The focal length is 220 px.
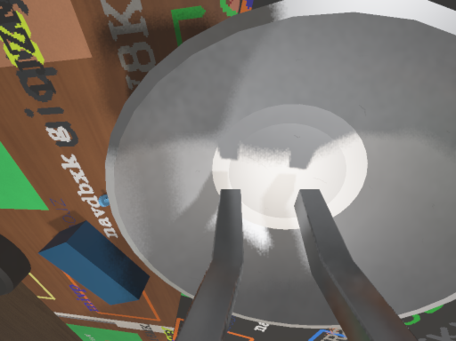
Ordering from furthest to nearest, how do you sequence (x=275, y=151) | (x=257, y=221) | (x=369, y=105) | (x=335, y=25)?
(x=257, y=221), (x=275, y=151), (x=369, y=105), (x=335, y=25)

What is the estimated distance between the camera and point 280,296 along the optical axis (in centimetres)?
11.7

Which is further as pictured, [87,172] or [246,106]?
[87,172]

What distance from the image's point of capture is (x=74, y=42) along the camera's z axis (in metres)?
0.092

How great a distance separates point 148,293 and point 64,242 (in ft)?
0.313

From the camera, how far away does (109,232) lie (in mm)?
161

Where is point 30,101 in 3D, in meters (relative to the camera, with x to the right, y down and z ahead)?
(-0.099, -0.035, 0.111)

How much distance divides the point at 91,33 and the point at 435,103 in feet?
0.402

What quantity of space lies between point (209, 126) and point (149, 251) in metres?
0.062

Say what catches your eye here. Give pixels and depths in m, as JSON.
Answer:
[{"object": "bolt", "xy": [103, 200], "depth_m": 0.135}, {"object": "block", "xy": [96, 264], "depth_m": 0.152}, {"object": "bowl", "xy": [289, 131], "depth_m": 0.095}]

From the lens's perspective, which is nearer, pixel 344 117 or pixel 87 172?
pixel 344 117

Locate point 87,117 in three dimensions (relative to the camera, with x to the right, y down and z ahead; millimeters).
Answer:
(-70, -27, 111)

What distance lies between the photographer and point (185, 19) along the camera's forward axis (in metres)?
0.082

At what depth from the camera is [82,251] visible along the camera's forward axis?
148mm

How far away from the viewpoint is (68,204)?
0.150 metres

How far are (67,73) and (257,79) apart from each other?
0.088 metres

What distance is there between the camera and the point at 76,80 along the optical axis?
0.101m

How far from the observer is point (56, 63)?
98 mm
